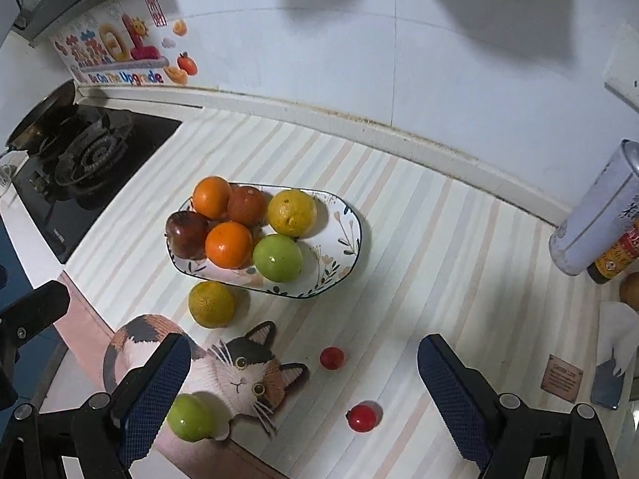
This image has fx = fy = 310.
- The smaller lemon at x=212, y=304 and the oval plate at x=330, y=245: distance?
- I'd say 16.8 cm.
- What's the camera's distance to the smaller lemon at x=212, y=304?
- Its depth is about 34.3 cm.
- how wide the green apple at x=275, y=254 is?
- Around 6.0 cm, I'd say.
